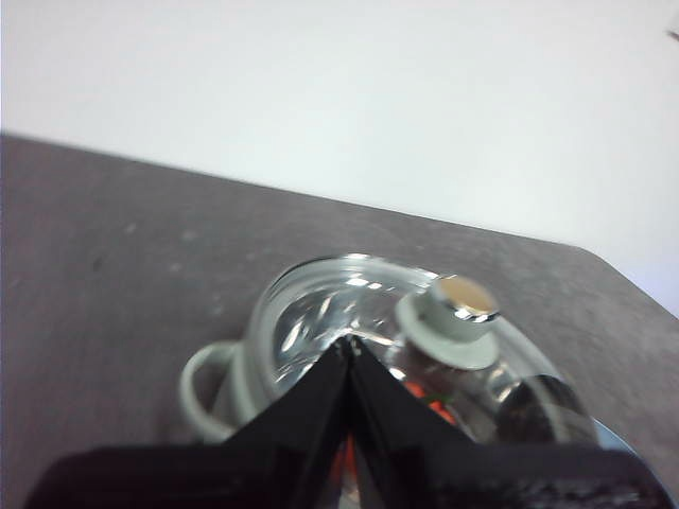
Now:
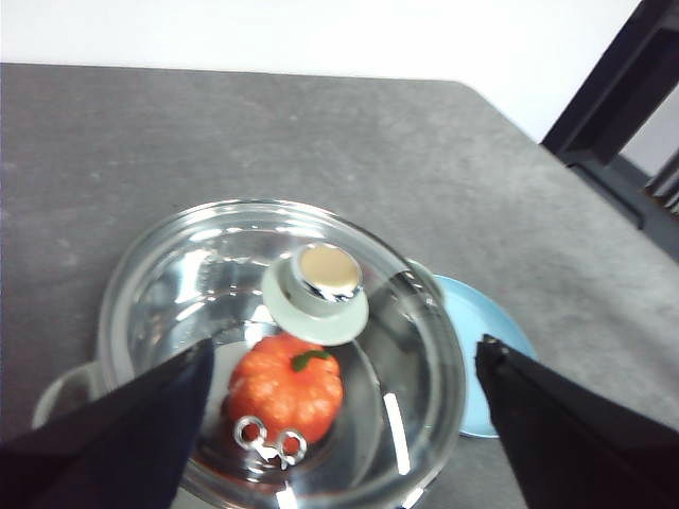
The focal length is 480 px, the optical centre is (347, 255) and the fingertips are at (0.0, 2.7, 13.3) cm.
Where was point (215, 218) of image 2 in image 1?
[361, 270]
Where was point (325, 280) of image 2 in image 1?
[462, 302]
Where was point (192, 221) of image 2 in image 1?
[340, 267]
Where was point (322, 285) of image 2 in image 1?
[459, 305]
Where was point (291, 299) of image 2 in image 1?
[425, 320]
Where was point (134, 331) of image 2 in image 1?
[276, 337]
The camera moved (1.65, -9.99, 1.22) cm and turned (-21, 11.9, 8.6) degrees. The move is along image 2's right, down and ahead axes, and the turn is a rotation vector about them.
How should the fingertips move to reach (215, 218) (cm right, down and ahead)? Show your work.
Same point in image 1: (361, 270)
Lens distortion: small
With the camera's turn undone = (361, 270) rotated by (21, -11.9, -8.6) degrees = (246, 92)
Disparity in y = 92 - 218 = -126 px
Pixels from centre = 92 - 255 = -163 px
Depth = (focal length × move down - pixels from centre × move ahead) / disparity = (480 × (-9.99) - (-163) × 1.22) / (-126) = (-4795.2 - (-198.86)) / (-126) = -4596.34 / (-126) = 36.5 cm
Right of the camera = (x - centre x) × depth / focal length = (215 - 347) × 36.5 / 480 = -10.0 cm
Down from the camera = (y - centre y) × depth / focal length = (218 - 255) × 36.5 / 480 = -2.8 cm
From the fingertips = (right, down, depth) - fingertips = (-10.0, -2.8, 36.5) - (0.0, 2.7, 13.3) = (-10.0, -5.5, 23.2) cm
Would the fingertips close on that exact spot? no
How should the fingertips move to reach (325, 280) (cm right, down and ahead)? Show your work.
Same point in image 1: (462, 302)
Lens distortion: small
With the camera's turn undone = (462, 302) rotated by (21, -11.9, -8.6) degrees = (354, 113)
Disparity in y = 113 - 280 = -167 px
Pixels from centre = 113 - 255 = -142 px
Depth = (focal length × move down - pixels from centre × move ahead) / disparity = (480 × (-9.99) - (-142) × 1.22) / (-167) = (-4795.2 - (-173.24)) / (-167) = -4621.96 / (-167) = 27.7 cm
Right of the camera = (x - centre x) × depth / focal length = (325 - 347) × 27.7 / 480 = -1.3 cm
Down from the camera = (y - centre y) × depth / focal length = (280 - 255) × 27.7 / 480 = 1.4 cm
From the fingertips = (right, down, depth) - fingertips = (-1.3, 1.4, 27.7) - (0.0, 2.7, 13.3) = (-1.3, -1.3, 14.4) cm
Would the fingertips close on that exact spot? no
